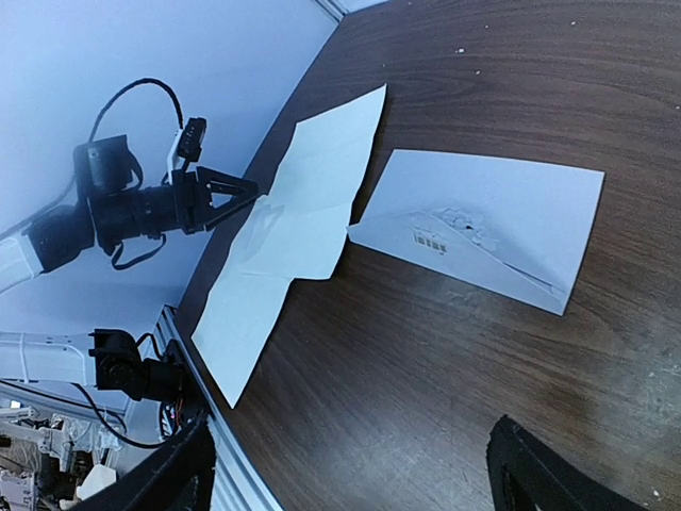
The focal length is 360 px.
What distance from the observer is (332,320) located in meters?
0.343

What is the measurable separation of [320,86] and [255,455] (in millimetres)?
546

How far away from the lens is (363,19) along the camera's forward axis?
57.4 cm

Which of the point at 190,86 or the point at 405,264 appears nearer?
the point at 405,264

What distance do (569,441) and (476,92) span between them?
320mm

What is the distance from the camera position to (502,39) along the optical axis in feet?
1.071

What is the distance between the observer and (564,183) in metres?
0.234

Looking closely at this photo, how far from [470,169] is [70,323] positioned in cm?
69.9

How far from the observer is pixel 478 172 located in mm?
293

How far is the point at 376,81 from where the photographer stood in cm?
45.6

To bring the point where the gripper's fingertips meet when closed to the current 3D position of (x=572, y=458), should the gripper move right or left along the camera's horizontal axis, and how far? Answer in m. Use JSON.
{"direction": "right", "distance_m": 0.136}

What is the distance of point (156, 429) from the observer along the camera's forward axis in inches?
19.91

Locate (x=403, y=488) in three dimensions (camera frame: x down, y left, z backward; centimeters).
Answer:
(17.5, -4.3, -22.8)

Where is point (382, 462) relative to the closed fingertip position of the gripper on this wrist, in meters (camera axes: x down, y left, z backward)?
(0.108, -0.027, -0.156)

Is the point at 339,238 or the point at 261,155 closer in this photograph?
the point at 339,238

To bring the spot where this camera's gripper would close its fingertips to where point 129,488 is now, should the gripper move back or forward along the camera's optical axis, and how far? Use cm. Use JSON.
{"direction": "back", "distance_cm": 3.7}

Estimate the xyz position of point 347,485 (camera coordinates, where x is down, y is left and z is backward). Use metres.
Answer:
(0.193, -0.001, -0.258)

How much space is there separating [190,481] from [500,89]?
373mm

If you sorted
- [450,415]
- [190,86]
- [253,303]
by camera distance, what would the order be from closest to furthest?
[450,415] → [253,303] → [190,86]

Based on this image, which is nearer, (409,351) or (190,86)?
(409,351)

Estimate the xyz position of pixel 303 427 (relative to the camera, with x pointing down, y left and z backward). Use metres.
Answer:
(0.165, 0.040, -0.314)

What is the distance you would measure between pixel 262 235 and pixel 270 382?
208 millimetres

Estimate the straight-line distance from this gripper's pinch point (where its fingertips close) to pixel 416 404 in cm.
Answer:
17.8

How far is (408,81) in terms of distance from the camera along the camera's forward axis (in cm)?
40.8

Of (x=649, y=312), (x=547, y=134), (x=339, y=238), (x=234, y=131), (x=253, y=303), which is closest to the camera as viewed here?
(x=649, y=312)

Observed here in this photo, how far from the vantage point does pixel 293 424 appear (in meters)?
0.324

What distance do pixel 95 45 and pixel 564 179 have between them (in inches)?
27.12
